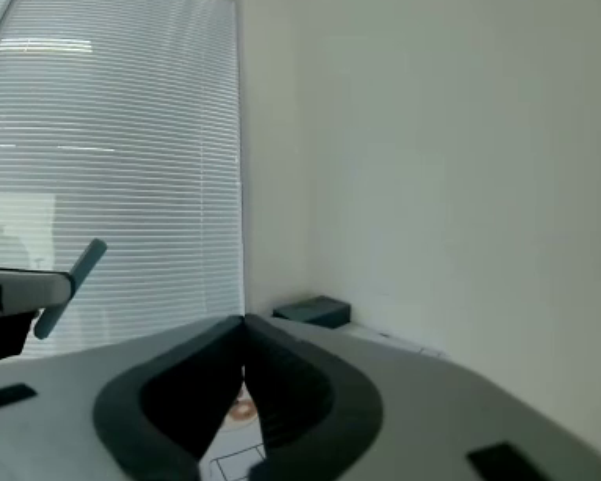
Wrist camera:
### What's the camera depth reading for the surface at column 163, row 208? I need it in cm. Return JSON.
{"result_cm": 71.0}

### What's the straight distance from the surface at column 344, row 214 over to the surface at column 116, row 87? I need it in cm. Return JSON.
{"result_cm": 94.8}

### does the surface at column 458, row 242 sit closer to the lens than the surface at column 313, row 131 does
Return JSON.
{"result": true}

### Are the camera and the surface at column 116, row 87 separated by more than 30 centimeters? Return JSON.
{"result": true}

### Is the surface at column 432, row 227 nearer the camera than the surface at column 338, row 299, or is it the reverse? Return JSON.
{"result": "surface at column 432, row 227"}

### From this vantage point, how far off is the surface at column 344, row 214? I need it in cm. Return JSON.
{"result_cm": 86.6}

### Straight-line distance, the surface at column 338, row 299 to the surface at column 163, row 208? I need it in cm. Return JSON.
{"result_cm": 71.6}

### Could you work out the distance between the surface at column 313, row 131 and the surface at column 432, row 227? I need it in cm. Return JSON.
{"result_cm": 60.6}

